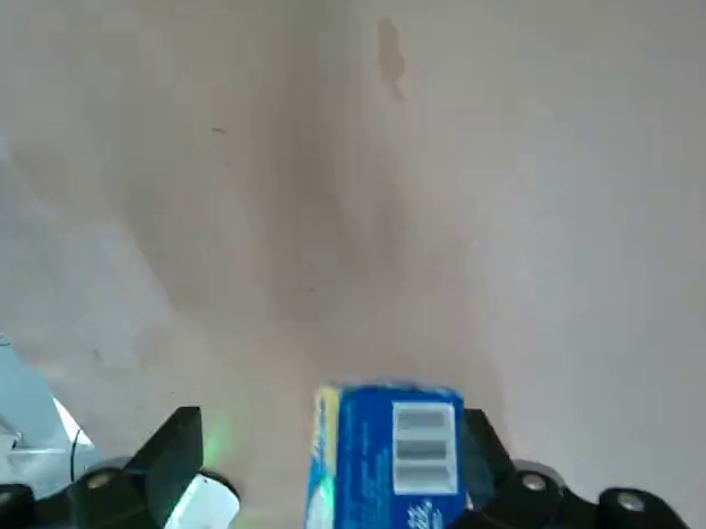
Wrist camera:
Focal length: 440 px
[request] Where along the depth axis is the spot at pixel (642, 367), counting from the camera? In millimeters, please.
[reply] 578 mm
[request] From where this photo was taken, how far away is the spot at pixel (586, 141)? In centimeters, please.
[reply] 44.6 cm
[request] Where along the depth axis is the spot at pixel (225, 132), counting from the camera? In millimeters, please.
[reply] 503 mm
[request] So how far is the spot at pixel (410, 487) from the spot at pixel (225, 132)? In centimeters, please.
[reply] 43.4 cm
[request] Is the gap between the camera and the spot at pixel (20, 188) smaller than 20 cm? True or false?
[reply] false
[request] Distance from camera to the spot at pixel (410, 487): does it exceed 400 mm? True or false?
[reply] false
